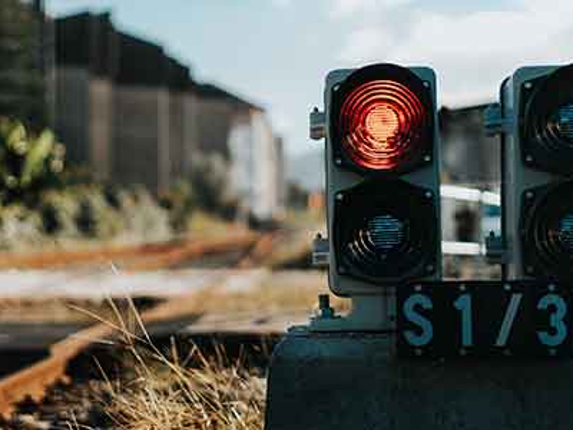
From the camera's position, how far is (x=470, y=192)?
479 centimetres

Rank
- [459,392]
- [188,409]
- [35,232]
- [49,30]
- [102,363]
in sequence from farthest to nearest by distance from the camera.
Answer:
1. [49,30]
2. [35,232]
3. [102,363]
4. [188,409]
5. [459,392]

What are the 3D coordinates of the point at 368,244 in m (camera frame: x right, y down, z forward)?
(0.22, 0.08, 2.98)

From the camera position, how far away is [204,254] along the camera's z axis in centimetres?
2783

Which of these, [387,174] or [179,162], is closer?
[387,174]

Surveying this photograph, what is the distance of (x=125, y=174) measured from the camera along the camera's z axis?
48.6m

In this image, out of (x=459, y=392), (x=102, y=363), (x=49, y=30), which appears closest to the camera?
(x=459, y=392)

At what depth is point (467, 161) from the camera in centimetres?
2964

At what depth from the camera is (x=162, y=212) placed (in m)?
37.9

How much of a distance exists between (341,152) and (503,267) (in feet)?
2.00

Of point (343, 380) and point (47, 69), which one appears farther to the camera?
point (47, 69)

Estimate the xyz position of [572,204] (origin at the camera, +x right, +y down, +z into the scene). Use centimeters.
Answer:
(77, -3, 295)

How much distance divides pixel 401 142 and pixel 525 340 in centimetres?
61

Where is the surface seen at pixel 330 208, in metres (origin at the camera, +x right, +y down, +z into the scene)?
(0.12, -0.02, 2.95)

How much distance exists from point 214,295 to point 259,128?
55962 mm

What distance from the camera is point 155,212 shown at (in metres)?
36.3

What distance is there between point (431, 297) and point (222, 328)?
15.7 ft

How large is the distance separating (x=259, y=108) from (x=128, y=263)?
4766 cm

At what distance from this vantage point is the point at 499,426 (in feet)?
9.21

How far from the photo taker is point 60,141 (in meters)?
40.9

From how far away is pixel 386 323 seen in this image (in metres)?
2.97

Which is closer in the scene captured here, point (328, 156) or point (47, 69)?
point (328, 156)

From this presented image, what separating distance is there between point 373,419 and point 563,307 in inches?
22.0
